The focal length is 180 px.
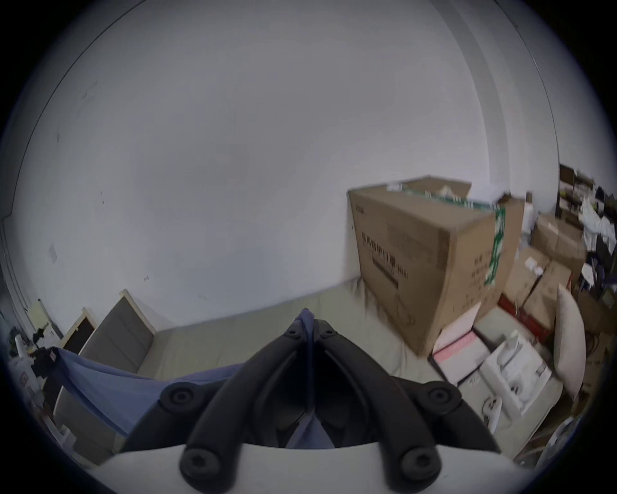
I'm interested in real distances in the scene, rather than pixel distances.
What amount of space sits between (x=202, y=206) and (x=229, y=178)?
0.184 metres

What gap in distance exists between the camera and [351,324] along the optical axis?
75.3 centimetres

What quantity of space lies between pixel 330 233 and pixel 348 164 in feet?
1.143

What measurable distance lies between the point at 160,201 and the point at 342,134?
0.922 metres

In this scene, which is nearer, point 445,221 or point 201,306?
point 445,221

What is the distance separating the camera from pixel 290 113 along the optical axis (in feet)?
2.123

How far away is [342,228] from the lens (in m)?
0.910

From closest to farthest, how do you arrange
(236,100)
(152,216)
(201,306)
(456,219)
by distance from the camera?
(456,219) < (236,100) < (152,216) < (201,306)

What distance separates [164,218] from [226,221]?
339mm

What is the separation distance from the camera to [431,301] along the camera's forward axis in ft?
1.368

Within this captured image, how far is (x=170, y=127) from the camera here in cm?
55.3

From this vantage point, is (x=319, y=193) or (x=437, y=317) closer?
(x=437, y=317)

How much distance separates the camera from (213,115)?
58.7 centimetres

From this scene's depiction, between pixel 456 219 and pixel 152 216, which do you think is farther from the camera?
pixel 152 216

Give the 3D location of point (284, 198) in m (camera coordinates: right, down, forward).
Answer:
(-0.108, -0.220, 0.800)

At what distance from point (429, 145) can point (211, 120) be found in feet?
3.659

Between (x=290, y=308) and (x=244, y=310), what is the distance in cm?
29.2

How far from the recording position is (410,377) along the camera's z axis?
1.486 ft

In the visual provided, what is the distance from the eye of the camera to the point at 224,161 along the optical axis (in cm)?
68.3

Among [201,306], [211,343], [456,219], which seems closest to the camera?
[456,219]

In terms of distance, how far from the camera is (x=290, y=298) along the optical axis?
3.339ft

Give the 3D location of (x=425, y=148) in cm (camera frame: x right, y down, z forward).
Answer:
(65.5, -55.1, 78.7)

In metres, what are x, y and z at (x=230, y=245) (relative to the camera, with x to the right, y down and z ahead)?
(-0.377, -0.009, 0.837)
